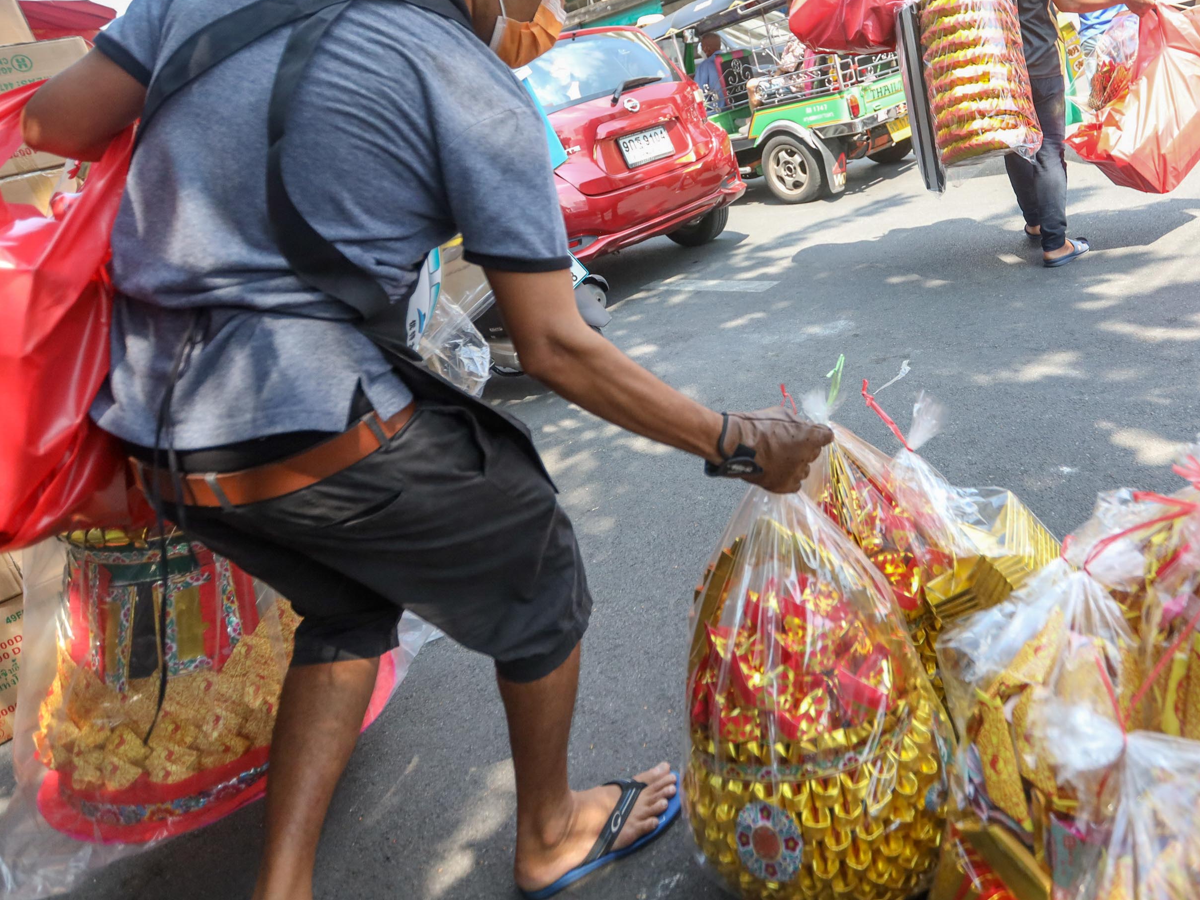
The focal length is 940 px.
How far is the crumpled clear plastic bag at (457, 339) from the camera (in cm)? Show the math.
Edge pixels: (419, 337), (488, 379)
Real span: about 23.8 cm
Span in the image = sqrt((488 - 419)^2 + (379 - 337)^2) = 81 px
Distance = focal length * real span / span in the image = 940 * 23.8 / 81 = 276.2 cm
